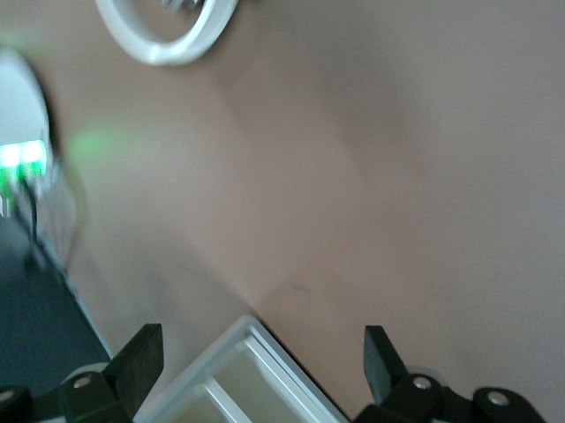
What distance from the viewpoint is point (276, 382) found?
370 mm

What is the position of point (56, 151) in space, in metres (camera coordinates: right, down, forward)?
(-0.343, -0.096, 0.507)

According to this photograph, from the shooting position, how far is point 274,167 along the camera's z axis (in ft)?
1.026

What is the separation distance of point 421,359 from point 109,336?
0.567 m

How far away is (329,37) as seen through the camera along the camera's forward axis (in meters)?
0.250

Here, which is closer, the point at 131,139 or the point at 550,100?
the point at 550,100

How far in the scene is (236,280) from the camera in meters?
0.391

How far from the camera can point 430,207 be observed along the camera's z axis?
252mm

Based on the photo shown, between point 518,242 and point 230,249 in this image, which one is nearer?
point 518,242

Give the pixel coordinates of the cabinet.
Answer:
(239,388)

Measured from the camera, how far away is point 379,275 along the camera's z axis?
29.2 cm

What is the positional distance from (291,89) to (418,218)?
0.471ft

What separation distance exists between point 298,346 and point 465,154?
0.844ft

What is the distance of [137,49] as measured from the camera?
0.333 metres

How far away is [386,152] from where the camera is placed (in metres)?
0.255

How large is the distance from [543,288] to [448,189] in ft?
0.299

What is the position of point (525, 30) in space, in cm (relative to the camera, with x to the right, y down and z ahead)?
(13.6, -10.5, 19.3)
